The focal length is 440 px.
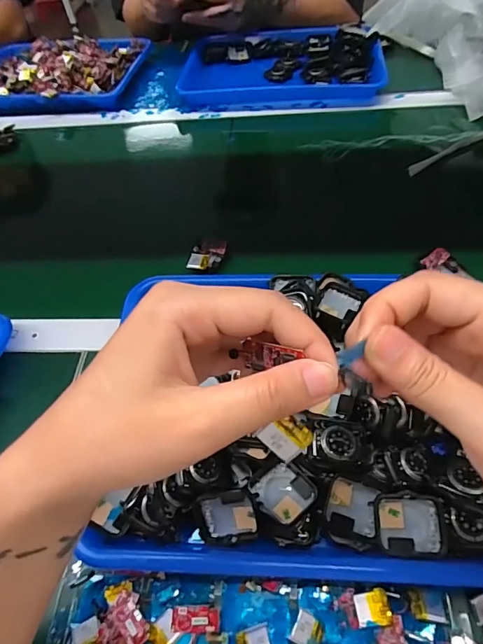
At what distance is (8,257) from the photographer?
165.6 centimetres

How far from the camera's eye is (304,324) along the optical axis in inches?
6.41

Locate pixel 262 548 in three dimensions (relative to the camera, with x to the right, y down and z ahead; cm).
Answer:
(1.4, 15.0, 28.9)

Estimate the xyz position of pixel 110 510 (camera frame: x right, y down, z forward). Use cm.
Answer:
(-9.1, 13.2, 30.4)

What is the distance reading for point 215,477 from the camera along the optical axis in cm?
30.6

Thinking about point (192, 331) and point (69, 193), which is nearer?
point (192, 331)

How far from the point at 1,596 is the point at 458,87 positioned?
0.75 meters

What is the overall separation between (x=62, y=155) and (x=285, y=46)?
0.97 metres

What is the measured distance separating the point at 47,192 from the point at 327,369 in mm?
1661

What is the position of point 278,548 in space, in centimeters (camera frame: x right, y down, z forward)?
(2.5, 15.0, 28.9)

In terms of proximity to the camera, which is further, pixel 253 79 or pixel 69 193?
pixel 69 193

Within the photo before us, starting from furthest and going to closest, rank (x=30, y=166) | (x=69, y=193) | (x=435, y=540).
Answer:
(x=69, y=193)
(x=30, y=166)
(x=435, y=540)

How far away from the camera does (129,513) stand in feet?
0.95

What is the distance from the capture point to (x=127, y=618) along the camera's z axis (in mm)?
278

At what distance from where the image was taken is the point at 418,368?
0.531ft

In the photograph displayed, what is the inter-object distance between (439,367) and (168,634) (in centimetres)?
24.2

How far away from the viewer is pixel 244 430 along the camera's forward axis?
151mm

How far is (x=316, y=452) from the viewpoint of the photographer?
30.3 centimetres

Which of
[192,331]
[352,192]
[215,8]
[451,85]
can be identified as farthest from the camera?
[352,192]

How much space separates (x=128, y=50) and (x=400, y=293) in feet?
2.84

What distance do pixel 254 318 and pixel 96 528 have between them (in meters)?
0.22

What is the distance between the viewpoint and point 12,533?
167 mm

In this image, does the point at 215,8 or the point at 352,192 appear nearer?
the point at 215,8
